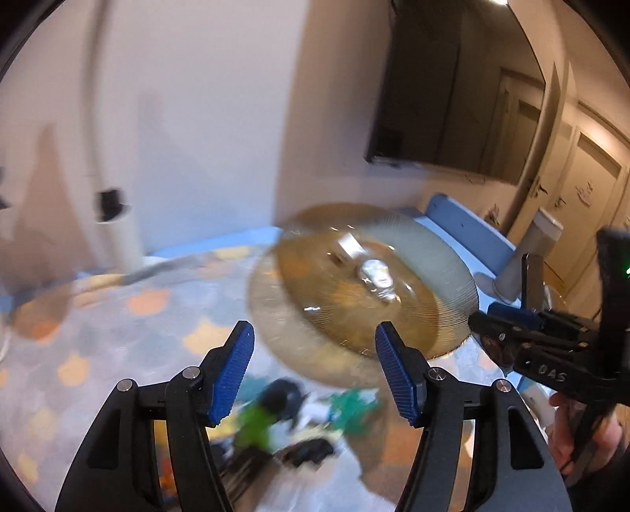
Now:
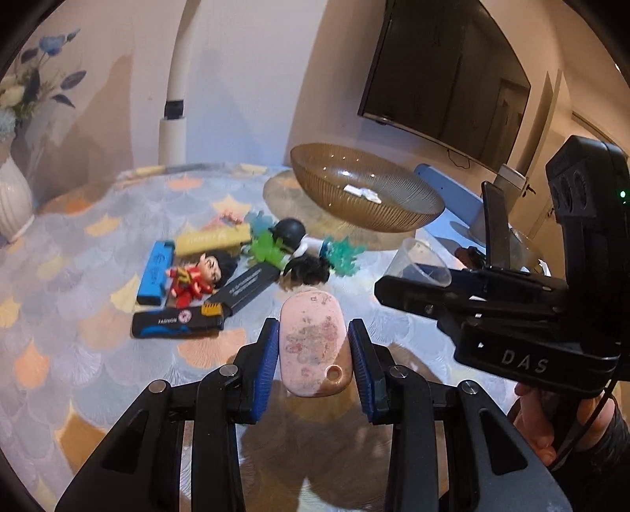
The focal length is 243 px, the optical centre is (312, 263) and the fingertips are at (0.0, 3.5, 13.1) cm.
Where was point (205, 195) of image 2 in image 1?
[173, 326]
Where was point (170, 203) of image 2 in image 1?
[135, 346]
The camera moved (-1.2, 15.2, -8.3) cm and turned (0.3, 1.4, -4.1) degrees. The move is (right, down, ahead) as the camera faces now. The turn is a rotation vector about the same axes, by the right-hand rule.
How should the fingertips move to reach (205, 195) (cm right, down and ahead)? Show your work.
Match in image 1: (173, 326)
Lens distortion: too large to triangulate
Estimated depth ≈ 30.8 cm
Right of the camera ≈ -15.0 cm
Down from the camera ≈ -9.5 cm
Offset = (right, down, depth) − fingertips = (-15.0, -9.5, 30.8) − (0.0, 3.5, 13.1) = (-15.0, -13.0, 17.7) cm
Is that point where the fingertips would close? no
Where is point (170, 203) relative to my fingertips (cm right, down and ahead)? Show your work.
Match in image 1: (135, 346)
Lens distortion: too large to triangulate
Estimated depth ≈ 27.3 cm
Right of the camera ≈ -18.6 cm
Down from the camera ≈ -7.9 cm
Offset = (right, down, depth) − fingertips = (-18.6, -7.9, 27.3) − (0.0, 3.5, 13.1) = (-18.6, -11.4, 14.2) cm
Is that point where the fingertips would close? no
